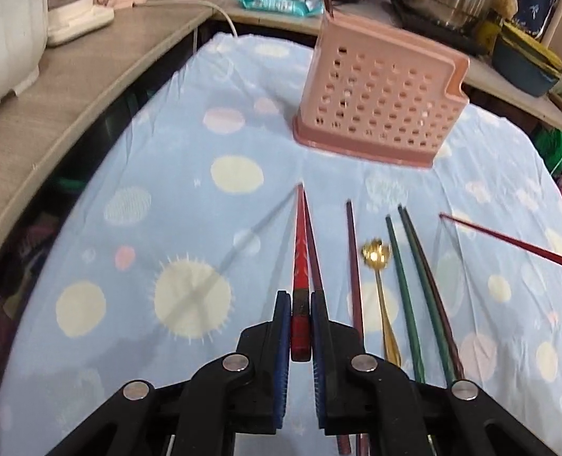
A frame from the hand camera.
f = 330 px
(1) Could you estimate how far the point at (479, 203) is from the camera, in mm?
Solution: The depth is 359 mm.
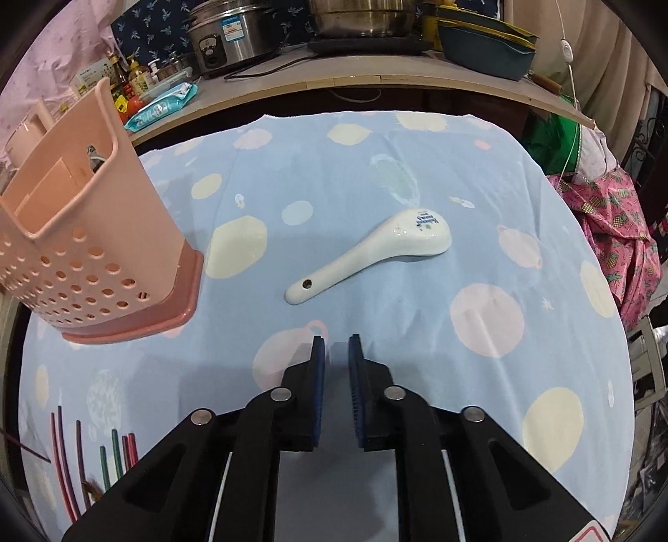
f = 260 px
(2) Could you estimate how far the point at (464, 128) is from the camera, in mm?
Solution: The depth is 241 mm.
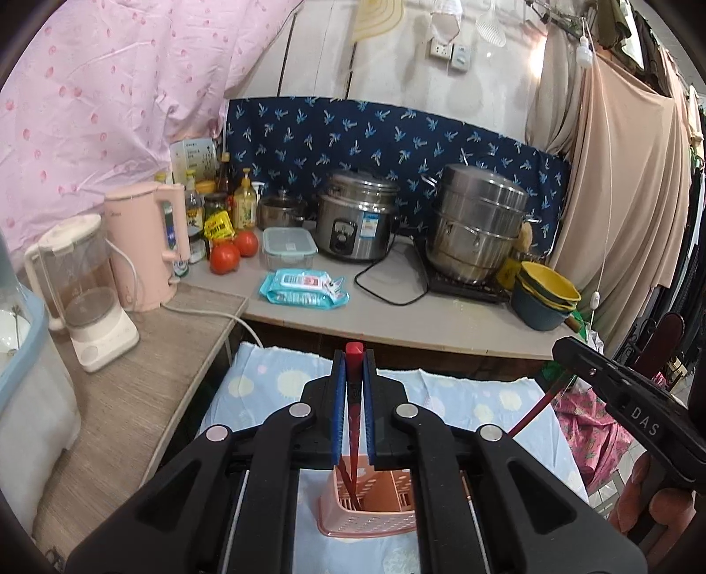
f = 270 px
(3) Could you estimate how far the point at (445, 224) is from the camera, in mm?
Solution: The depth is 719 mm.
